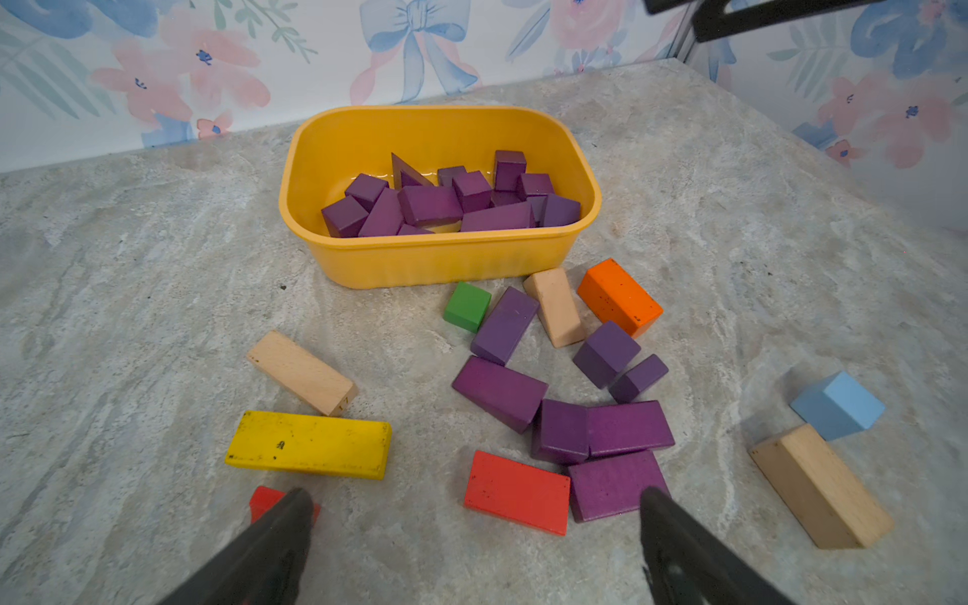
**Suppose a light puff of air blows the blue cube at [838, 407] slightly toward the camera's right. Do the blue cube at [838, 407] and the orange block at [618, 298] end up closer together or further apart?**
Further apart

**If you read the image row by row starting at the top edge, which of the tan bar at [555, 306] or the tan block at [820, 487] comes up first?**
The tan bar

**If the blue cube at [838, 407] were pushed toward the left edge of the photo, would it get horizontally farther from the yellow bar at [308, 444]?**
No

